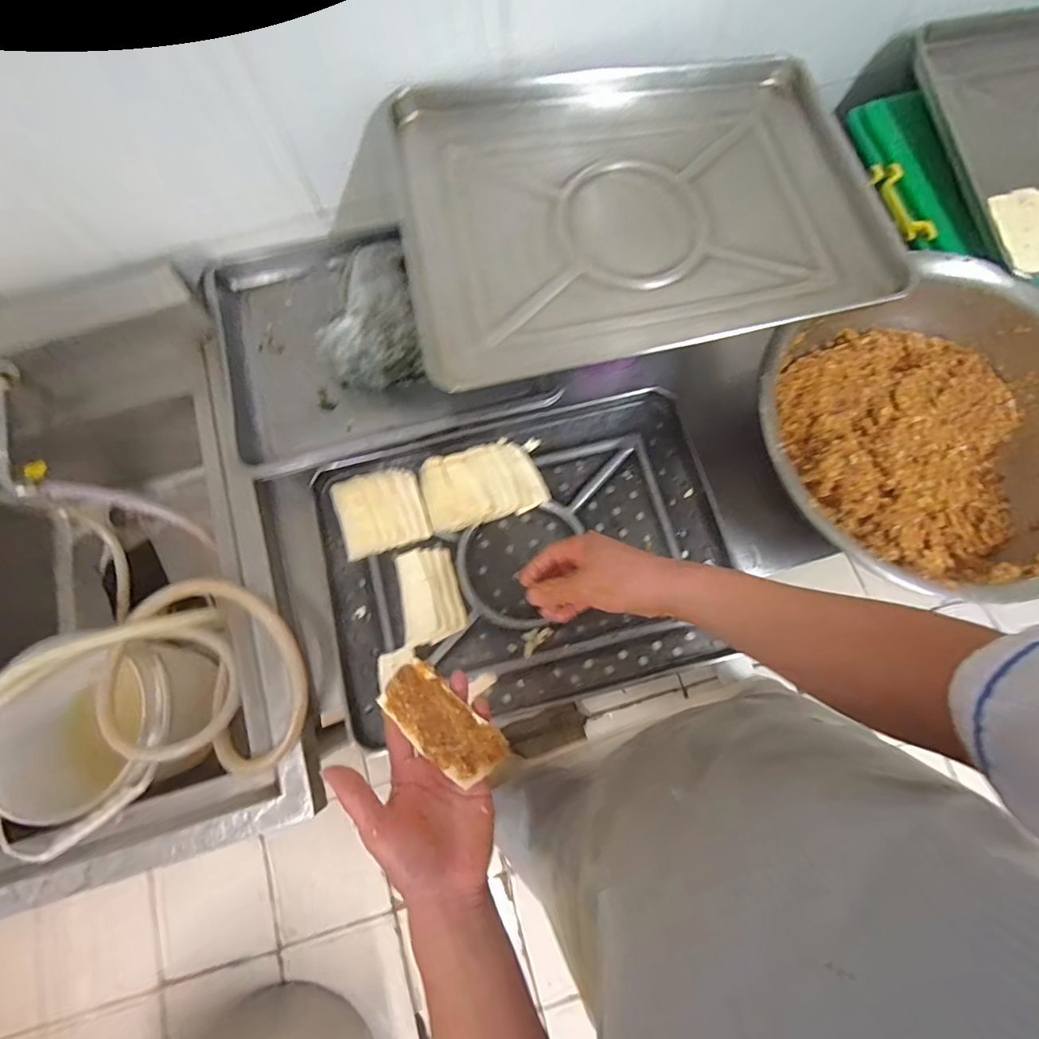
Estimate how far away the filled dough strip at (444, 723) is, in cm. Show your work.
Endpoints: (389, 677), (493, 773)
Real span: about 13.2 cm
Apparent span = sqrt((493 - 389)^2 + (773 - 677)^2) = 142 px
Focal length: about 500 px
Distance from the camera = focal length * real span / apparent span = 500 * 13.2 / 142 = 46.5 cm
